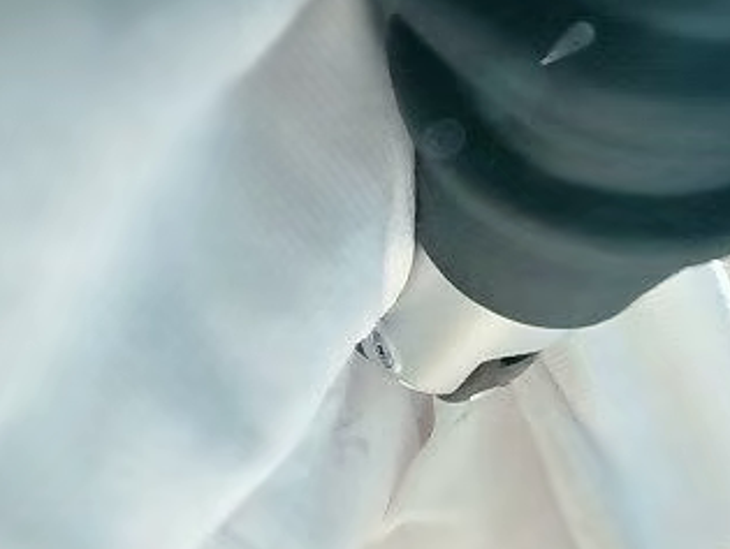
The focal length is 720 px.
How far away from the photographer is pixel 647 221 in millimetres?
83

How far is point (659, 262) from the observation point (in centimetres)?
8.7

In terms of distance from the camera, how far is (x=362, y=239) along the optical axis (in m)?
0.079

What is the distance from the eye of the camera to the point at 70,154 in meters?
0.066

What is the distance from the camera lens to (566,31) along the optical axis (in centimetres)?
6.9

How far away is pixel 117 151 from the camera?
0.225ft

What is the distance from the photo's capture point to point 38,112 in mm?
63
